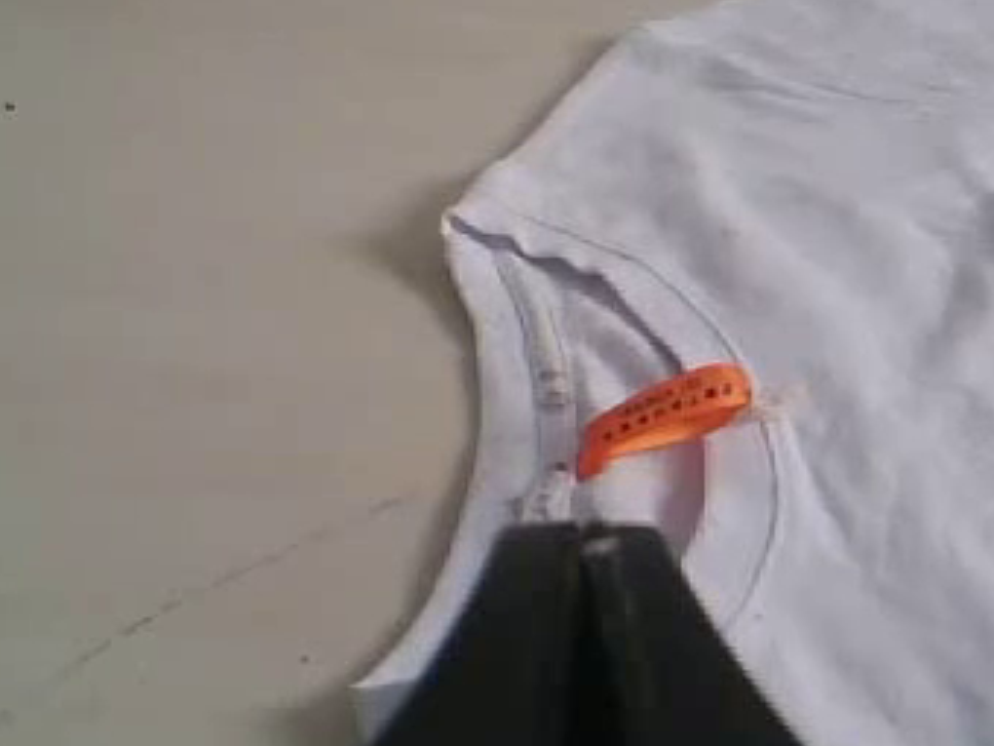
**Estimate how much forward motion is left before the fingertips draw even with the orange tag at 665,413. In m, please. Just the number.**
0.229

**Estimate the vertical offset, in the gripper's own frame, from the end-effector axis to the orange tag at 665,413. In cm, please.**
9.8 down

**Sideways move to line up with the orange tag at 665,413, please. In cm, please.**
2.2 right

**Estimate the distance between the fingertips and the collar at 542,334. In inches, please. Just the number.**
11.6

